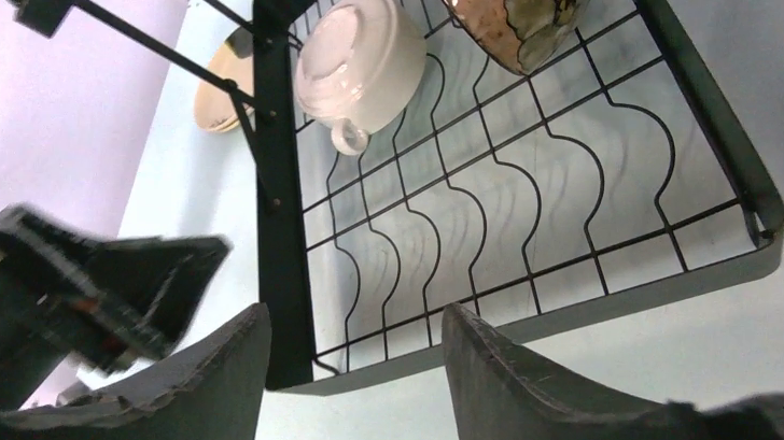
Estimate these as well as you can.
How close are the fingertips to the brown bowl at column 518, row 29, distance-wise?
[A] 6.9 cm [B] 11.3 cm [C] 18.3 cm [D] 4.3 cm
[C] 18.3 cm
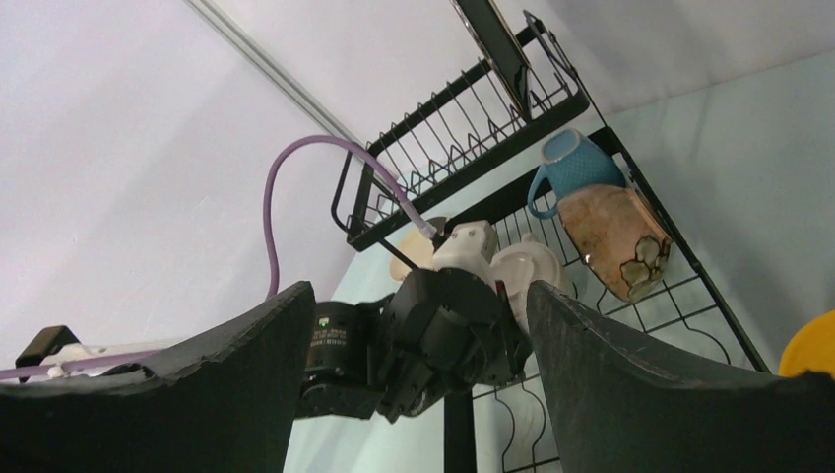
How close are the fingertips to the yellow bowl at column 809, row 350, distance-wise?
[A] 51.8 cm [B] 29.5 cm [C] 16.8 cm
[B] 29.5 cm
